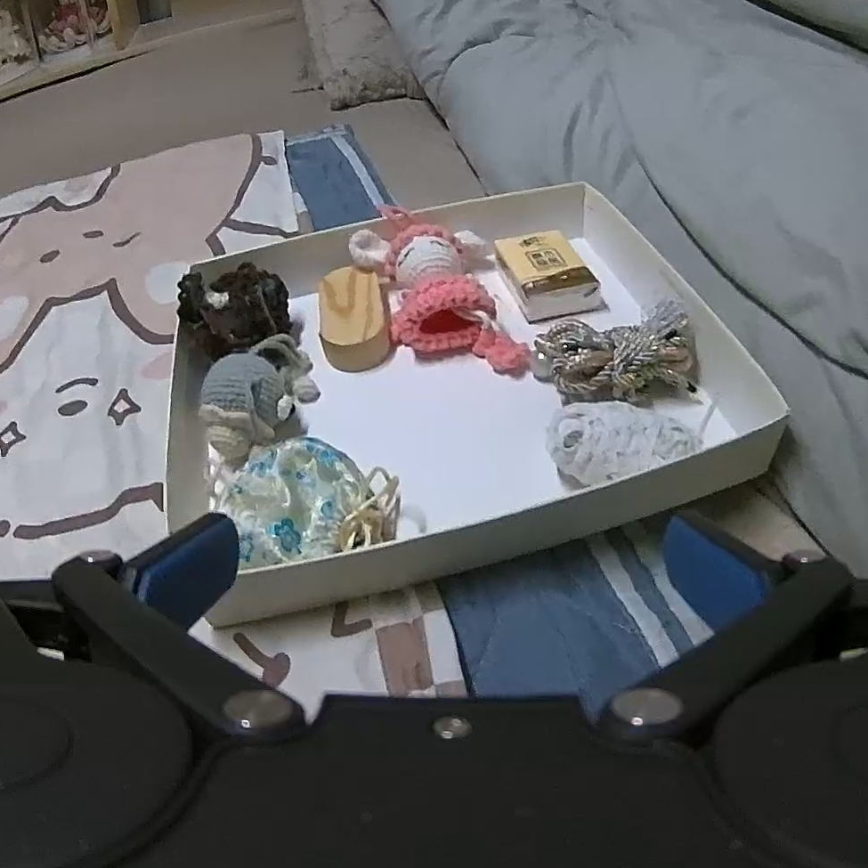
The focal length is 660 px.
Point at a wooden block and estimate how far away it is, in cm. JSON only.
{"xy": [353, 320], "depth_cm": 43.3}
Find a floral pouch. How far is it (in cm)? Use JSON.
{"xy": [301, 511], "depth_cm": 32.1}
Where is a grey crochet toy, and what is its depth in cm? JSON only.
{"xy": [253, 401], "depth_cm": 35.9}
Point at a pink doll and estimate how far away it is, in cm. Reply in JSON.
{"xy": [443, 292], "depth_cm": 40.9}
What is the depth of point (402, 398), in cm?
40.9
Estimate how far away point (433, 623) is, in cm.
29.6
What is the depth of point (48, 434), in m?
0.401
